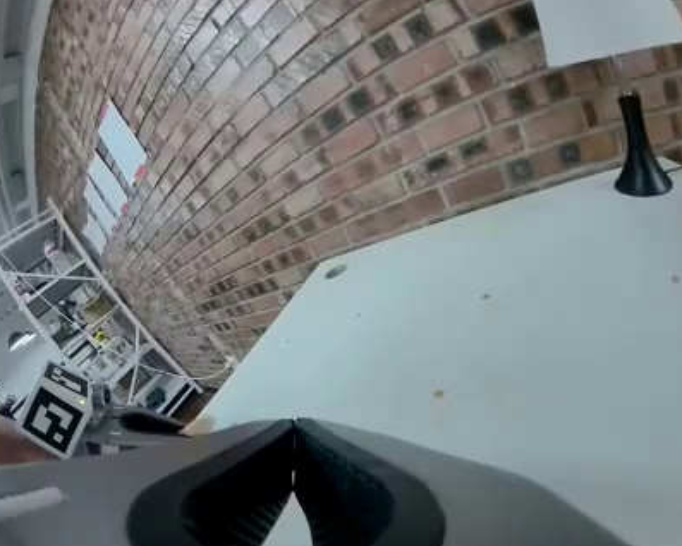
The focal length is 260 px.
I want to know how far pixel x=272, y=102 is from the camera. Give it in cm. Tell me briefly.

The camera is separated from pixel x=272, y=102 by 52.3 cm.

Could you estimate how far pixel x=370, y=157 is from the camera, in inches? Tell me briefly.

Seen from the camera, pixel x=370, y=157 lies at a depth of 20.9 in.

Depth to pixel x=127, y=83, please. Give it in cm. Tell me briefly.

In camera coordinates, pixel x=127, y=83 has a depth of 57.8 cm.

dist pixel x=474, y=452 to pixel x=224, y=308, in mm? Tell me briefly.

The distance of pixel x=474, y=452 from pixel x=224, y=308 is about 1068 mm.

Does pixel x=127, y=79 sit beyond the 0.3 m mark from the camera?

yes

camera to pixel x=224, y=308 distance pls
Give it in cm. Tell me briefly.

Pixel x=224, y=308 is at a depth of 103.7 cm.

